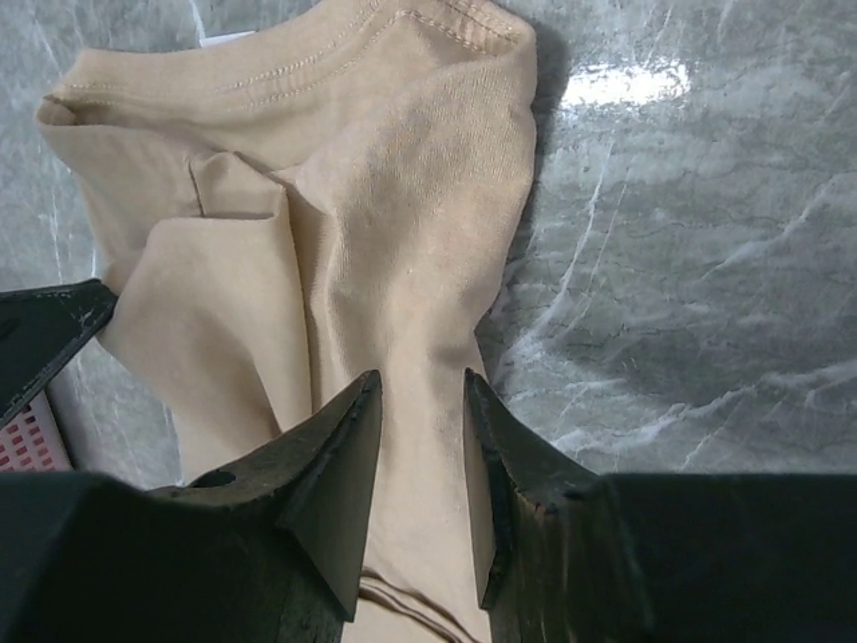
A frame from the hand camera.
Still short of the tan cloth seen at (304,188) after the jaws advance 95 mm straight ahead?

no

So is the tan cloth left of the fingers, or right of them?

left

